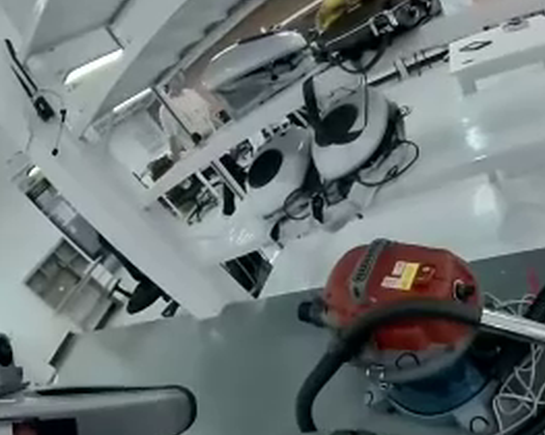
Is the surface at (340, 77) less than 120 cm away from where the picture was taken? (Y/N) Y
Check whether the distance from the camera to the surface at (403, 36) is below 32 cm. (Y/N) N
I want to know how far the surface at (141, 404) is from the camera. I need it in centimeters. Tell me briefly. Relative to the camera, the surface at (141, 404) sits at a depth of 13.2 cm.
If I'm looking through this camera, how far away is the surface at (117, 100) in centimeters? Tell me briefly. The depth of the surface at (117, 100) is 137.7 cm.
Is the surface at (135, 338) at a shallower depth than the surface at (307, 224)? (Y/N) N
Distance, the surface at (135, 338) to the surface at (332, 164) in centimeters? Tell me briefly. Going straight from the surface at (135, 338) to the surface at (332, 164) covers 220.6 cm.
